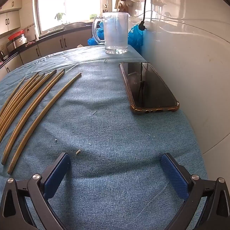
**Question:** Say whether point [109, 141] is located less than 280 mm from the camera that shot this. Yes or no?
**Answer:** yes

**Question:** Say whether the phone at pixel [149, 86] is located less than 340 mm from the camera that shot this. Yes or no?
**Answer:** yes

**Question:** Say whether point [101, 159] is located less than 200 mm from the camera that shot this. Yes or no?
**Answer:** yes

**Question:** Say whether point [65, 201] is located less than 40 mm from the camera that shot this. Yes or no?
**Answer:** no

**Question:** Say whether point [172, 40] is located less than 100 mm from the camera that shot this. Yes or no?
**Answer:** no

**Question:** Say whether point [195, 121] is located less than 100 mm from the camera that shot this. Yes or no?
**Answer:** no

